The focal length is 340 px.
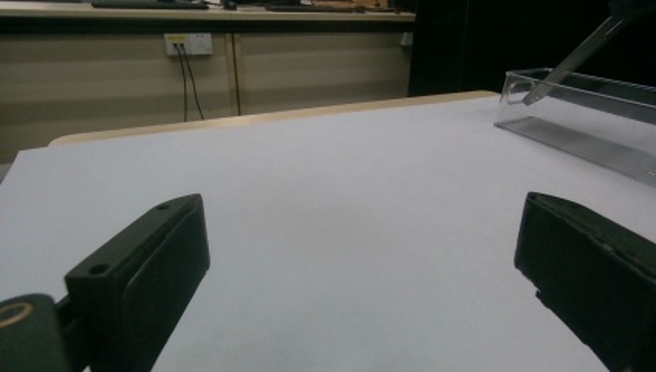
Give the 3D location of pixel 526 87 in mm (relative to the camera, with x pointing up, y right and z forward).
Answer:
(125, 251, 421)

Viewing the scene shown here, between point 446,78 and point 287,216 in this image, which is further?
point 446,78

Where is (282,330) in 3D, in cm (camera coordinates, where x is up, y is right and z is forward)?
(-7.7, -2.4, 17.8)

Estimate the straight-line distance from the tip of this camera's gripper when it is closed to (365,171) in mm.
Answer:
228

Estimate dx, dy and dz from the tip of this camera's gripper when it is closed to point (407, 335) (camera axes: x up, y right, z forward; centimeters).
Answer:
(-7.2, 3.3, 6.5)

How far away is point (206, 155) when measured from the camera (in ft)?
1.16

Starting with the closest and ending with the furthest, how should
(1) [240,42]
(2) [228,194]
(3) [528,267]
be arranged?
(3) [528,267]
(2) [228,194]
(1) [240,42]

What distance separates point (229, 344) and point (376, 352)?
0.07m

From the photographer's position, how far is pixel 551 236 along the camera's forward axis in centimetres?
8.3

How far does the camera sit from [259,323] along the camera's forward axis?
0.18 metres

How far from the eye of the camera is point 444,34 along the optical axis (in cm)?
137.6

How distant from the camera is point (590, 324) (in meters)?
0.07

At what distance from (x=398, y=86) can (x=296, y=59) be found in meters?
0.64

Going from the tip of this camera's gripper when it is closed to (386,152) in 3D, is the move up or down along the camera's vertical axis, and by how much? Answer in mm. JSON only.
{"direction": "up", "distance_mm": 45}

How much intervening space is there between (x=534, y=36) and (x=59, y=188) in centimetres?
139.2

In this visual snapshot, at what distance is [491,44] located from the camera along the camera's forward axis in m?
1.31

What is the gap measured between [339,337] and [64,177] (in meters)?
0.29

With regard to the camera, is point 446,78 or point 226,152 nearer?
point 226,152

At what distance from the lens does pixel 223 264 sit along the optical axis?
0.22m

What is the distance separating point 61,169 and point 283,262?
250mm

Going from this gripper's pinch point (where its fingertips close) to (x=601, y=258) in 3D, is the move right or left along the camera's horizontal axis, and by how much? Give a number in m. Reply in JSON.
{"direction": "right", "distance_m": 0.047}

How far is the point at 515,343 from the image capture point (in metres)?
0.18

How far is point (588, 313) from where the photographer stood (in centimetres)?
7.3

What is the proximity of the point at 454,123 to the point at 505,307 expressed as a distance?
32.9cm

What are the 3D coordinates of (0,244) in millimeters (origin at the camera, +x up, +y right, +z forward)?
(-39, -221, 226)

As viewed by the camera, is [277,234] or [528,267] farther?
[277,234]

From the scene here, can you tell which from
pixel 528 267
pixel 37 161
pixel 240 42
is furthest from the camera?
pixel 240 42
